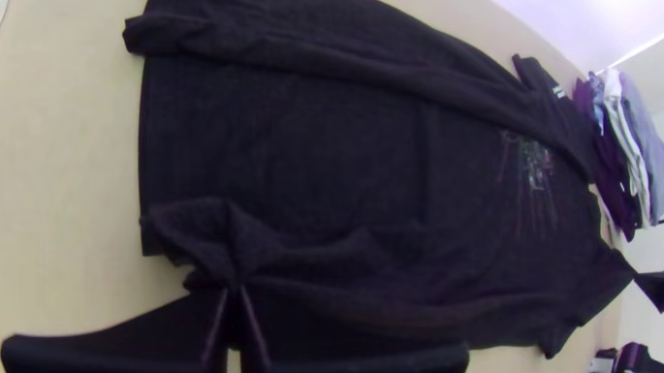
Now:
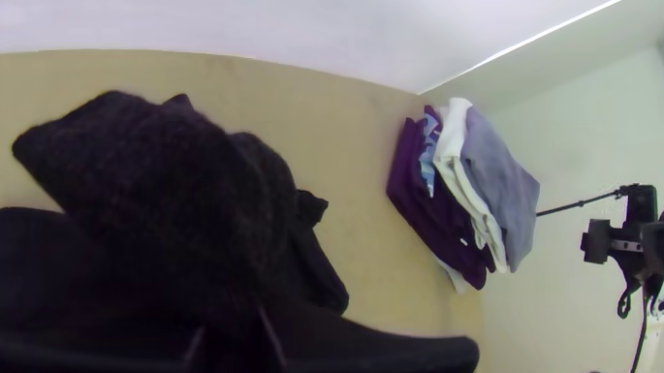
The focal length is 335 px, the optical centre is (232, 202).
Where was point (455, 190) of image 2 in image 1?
[617, 131]
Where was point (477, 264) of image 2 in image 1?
[630, 214]
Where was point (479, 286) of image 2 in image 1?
[629, 238]
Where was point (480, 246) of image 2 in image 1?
[633, 193]
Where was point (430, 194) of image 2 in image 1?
[601, 132]
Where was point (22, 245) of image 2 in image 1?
[390, 29]
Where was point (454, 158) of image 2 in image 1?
[617, 99]
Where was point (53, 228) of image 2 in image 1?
[411, 27]
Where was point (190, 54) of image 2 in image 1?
out of view
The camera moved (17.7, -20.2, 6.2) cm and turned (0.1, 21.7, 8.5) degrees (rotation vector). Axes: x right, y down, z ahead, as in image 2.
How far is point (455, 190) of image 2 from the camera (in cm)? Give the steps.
In image 1: (617, 131)
Lens distortion: too large to triangulate
Depth ≈ 43.7 cm
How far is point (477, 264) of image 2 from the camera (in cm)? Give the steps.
In image 1: (630, 214)
Lens distortion: too large to triangulate
Depth ≈ 49.6 cm
